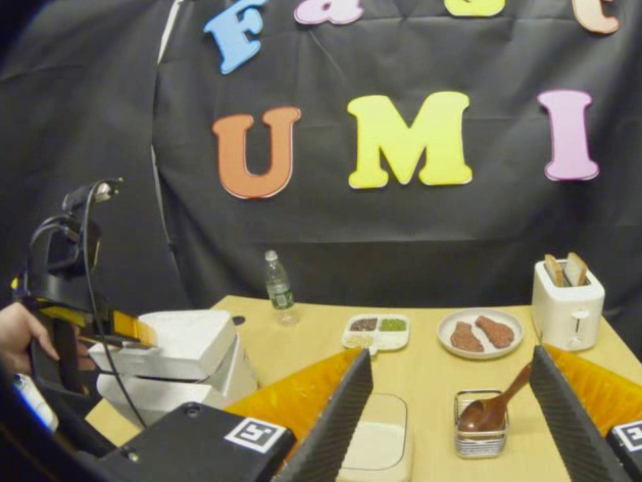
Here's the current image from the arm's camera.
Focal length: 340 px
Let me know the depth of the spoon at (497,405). 33.9 centimeters
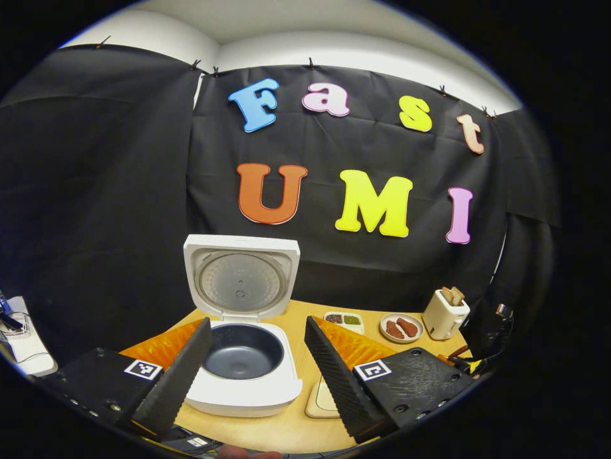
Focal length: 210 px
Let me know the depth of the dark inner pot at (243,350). 43.6 centimeters
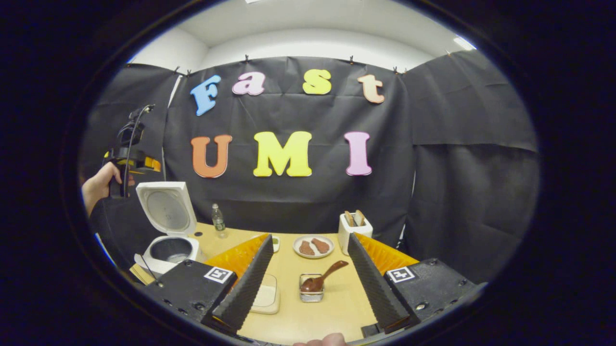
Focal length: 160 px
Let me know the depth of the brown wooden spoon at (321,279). 35.7 centimeters
